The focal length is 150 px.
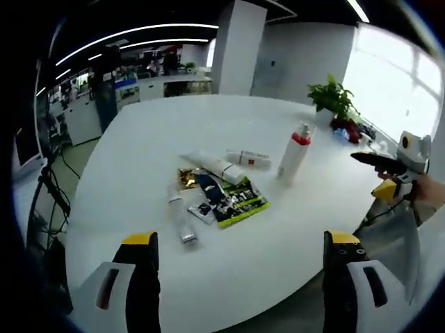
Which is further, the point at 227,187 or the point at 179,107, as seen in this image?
the point at 179,107

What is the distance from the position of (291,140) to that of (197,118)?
45.9cm

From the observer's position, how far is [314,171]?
0.426 metres

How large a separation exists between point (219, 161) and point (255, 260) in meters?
0.232

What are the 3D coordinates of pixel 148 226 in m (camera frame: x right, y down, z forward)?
(-0.160, 0.101, 0.220)

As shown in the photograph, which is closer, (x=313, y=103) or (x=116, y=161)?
(x=116, y=161)

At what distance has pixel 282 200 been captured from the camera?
0.319m

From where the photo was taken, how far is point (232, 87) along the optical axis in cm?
252.9

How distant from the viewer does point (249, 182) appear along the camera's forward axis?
0.345m

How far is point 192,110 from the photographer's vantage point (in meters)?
0.687

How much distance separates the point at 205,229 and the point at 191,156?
0.713 feet

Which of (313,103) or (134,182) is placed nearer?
(134,182)

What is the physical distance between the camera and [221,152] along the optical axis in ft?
1.409

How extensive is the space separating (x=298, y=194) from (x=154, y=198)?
1.091 ft

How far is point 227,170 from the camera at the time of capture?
32.4 cm

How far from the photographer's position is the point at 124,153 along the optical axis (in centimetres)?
35.9

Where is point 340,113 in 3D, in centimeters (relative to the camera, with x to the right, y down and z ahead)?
(72.4, -40.5, 79.0)
